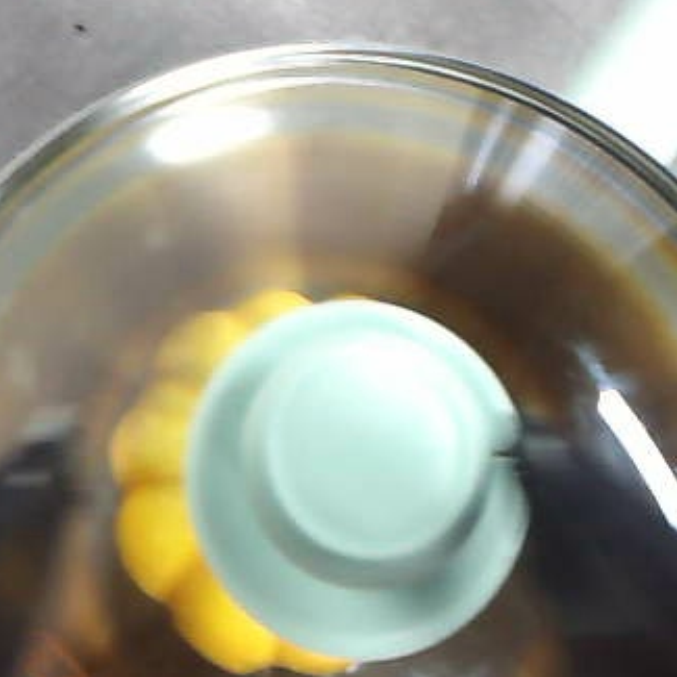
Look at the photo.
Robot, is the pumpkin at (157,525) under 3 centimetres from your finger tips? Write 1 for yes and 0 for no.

0

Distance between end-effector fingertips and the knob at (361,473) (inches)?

Around 0.4 inches.

